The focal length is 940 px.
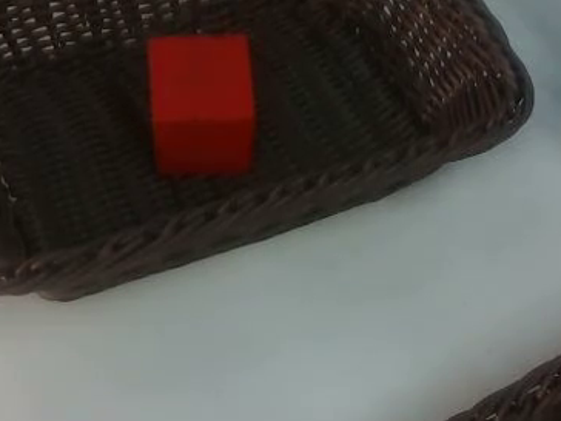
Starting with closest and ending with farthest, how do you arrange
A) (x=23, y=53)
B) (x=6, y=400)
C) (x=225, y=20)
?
(x=6, y=400) → (x=23, y=53) → (x=225, y=20)

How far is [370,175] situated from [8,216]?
179 mm

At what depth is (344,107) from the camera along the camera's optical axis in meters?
0.525

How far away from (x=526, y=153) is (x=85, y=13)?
253 mm

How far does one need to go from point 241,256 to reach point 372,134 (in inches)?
3.92

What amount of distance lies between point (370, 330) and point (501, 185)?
118 mm

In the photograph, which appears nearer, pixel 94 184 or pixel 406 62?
pixel 94 184

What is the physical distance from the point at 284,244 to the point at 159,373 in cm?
9.6

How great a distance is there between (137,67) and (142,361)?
0.568ft

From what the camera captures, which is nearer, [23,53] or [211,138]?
[211,138]

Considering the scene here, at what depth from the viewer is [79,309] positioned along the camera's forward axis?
0.465m

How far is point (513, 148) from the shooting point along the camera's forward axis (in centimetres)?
53.6

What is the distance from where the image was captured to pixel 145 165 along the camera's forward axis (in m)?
0.495

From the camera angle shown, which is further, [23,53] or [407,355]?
[23,53]

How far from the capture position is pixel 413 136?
51.8 centimetres

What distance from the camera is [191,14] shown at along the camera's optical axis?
544 mm

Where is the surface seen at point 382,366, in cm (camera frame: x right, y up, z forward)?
(5.0, -7.6, 45.7)

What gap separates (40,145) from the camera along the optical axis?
49.8 cm

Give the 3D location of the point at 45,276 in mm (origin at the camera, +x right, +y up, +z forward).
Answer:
(-98, -28, 395)

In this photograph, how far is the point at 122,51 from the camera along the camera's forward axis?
536 mm

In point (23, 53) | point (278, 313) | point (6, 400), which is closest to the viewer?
point (6, 400)

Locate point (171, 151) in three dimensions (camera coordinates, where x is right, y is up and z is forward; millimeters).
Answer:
(-54, 29, 471)

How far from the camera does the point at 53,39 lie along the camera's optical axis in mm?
519
